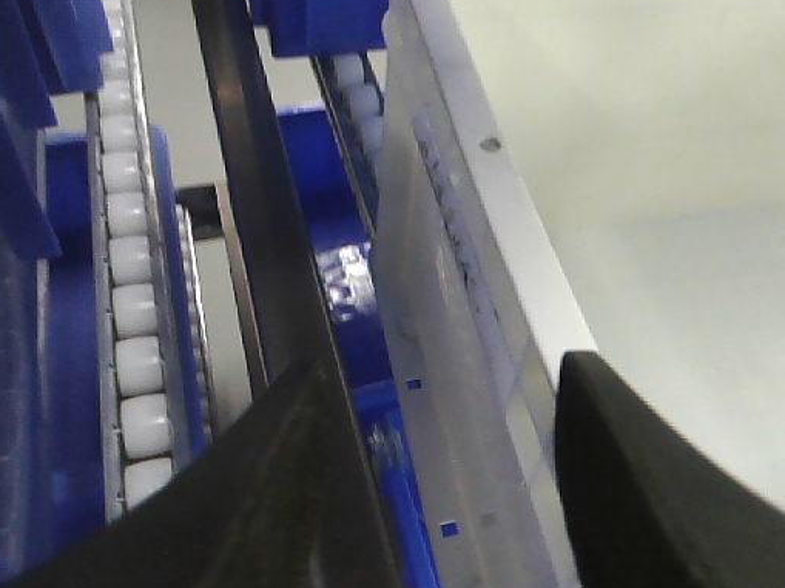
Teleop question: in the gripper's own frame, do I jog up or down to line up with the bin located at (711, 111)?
down
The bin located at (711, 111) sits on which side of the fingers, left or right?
right
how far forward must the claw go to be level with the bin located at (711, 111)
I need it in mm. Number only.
327
